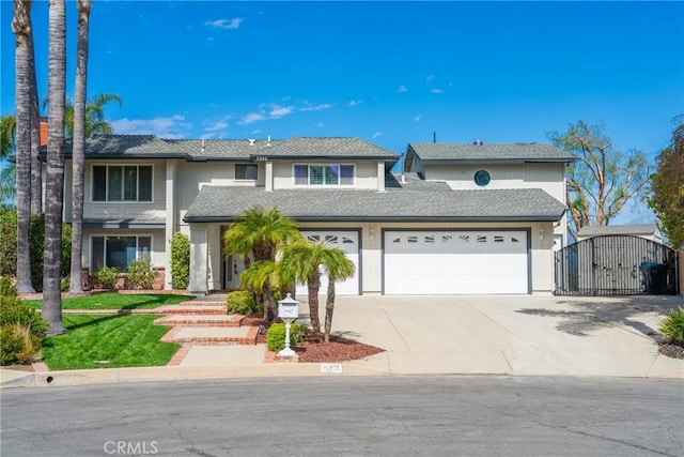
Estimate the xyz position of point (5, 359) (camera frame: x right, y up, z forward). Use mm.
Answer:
(-6301, -2444, 11117)

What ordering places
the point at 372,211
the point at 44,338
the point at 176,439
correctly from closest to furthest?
the point at 176,439 < the point at 44,338 < the point at 372,211

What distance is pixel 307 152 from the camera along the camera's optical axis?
2400cm

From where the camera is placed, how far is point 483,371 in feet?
37.8

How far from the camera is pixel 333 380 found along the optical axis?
10.5 meters

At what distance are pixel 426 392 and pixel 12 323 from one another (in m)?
8.60

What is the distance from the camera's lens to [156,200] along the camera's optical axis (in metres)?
24.3

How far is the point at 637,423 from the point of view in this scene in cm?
762

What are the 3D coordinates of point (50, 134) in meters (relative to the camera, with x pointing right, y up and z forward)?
(-6.98, 2.25, 14.20)

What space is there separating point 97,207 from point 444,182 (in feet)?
50.3

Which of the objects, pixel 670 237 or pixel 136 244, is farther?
pixel 136 244

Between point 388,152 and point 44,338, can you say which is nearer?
point 44,338

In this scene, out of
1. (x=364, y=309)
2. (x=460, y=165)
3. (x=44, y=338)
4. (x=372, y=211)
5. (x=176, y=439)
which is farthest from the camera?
(x=460, y=165)

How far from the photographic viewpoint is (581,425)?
7.45 m

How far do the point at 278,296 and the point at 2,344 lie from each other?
693 cm

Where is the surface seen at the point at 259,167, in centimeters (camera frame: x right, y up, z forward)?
(-352, 259, 2517)

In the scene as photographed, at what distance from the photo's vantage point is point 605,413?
320 inches

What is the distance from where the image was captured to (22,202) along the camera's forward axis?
19.8 metres

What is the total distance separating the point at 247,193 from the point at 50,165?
10.0 meters

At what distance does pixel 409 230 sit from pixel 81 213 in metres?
11.7

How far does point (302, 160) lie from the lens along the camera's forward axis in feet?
78.0

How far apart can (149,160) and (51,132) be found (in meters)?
9.75

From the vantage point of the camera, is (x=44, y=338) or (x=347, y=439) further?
(x=44, y=338)
